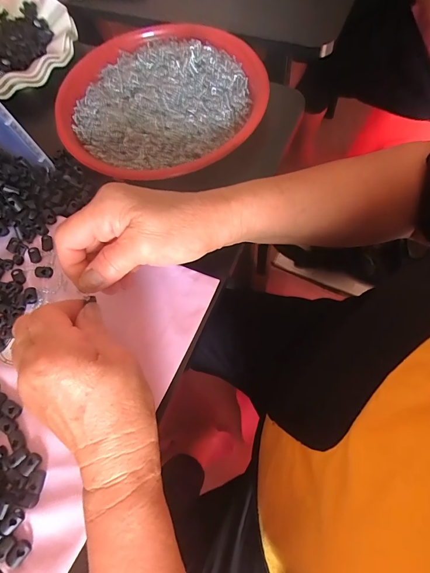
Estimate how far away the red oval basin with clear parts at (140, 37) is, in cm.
38.8
